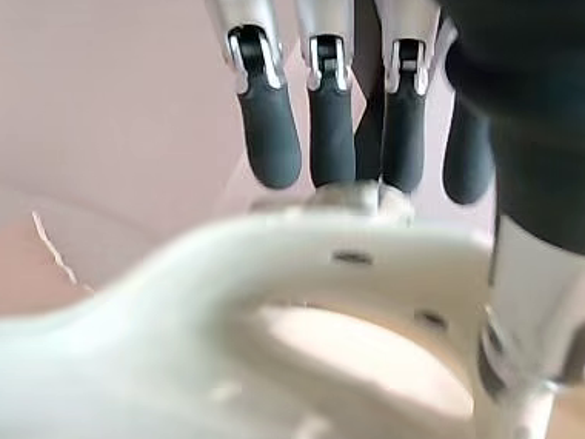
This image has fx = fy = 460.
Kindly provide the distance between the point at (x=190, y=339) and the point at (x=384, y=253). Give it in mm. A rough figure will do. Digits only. 60
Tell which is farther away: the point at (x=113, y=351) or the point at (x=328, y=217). point at (x=113, y=351)
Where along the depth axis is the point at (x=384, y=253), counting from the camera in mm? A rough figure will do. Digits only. 110
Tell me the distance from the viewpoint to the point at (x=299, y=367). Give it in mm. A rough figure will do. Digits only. 135
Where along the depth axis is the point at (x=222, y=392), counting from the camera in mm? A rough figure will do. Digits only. 133
